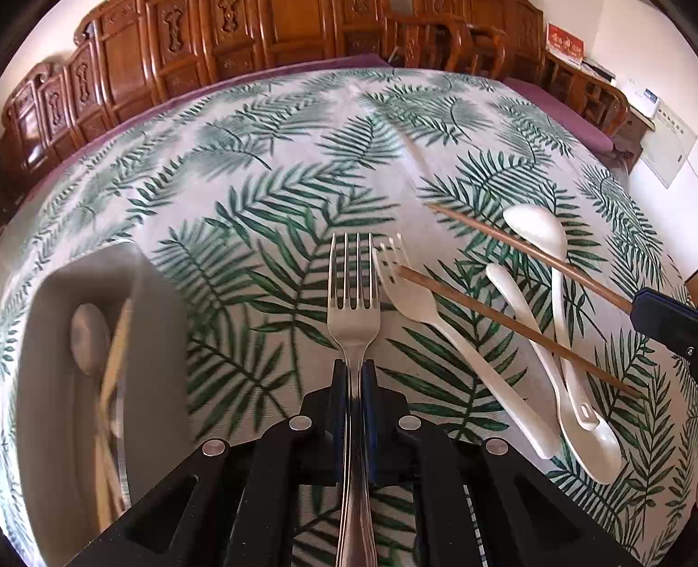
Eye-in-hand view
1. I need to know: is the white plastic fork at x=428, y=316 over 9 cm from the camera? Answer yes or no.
yes
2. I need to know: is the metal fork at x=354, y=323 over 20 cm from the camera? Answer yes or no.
no
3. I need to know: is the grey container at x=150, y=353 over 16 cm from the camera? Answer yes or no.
no
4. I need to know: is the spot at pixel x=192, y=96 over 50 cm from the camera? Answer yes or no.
yes
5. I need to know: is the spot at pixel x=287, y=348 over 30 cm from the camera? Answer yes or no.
no
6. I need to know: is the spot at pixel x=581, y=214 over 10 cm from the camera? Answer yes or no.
yes
